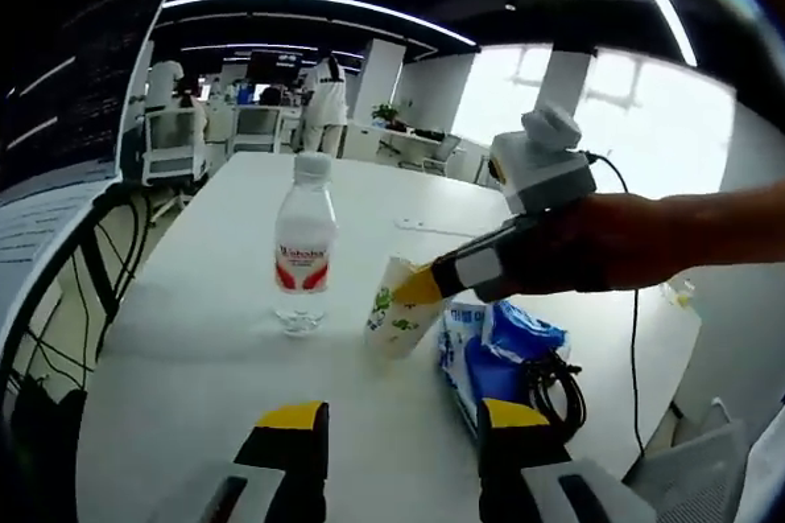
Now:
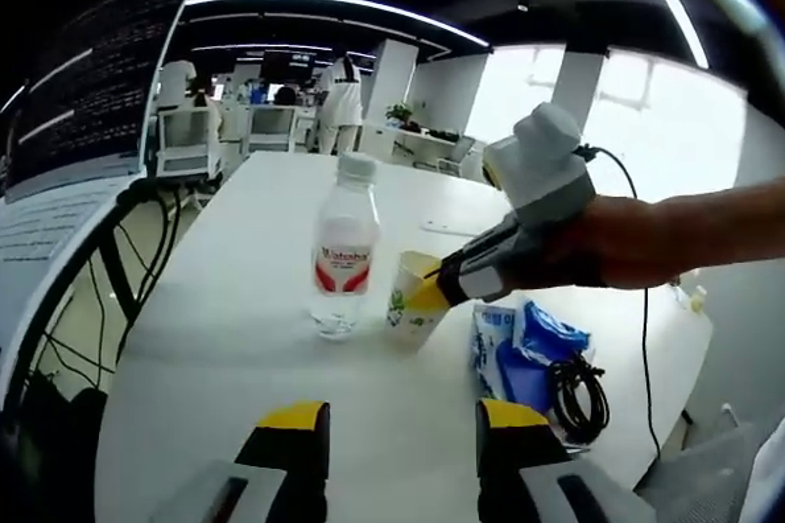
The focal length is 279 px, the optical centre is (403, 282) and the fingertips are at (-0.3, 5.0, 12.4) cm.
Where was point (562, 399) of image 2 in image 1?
[533, 398]
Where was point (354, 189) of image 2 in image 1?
[310, 188]
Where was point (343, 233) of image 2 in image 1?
[300, 231]
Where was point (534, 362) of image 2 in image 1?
[505, 360]
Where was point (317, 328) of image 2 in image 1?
[281, 325]
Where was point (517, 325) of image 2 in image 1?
[486, 322]
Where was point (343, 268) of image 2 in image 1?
[301, 266]
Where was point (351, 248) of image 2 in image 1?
[308, 246]
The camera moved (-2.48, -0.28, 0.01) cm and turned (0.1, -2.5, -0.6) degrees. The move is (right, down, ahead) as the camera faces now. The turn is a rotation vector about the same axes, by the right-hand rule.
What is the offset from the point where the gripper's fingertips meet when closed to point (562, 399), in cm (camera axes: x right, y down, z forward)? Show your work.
Same point in image 1: (533, 398)
Lens distortion: too large to triangulate
Depth ≈ 26.0 cm
Right of the camera ≈ 18.1 cm
Down from the camera ≈ 13.3 cm
From the fingertips = (right, down, depth) − fingertips = (18.1, 13.3, 26.0) − (-0.3, 5.0, 12.4) = (18.4, 8.3, 13.6) cm
Between the fingers? no
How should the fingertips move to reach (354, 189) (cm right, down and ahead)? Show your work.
Same point in image 1: (310, 188)
Lens distortion: too large to triangulate
Depth ≈ 19.9 cm
Right of the camera ≈ -3.7 cm
Down from the camera ≈ -6.9 cm
From the fingertips = (right, down, depth) − fingertips = (-3.7, -6.9, 19.9) − (-0.3, 5.0, 12.4) = (-3.4, -11.9, 7.5) cm
Between the fingers? no
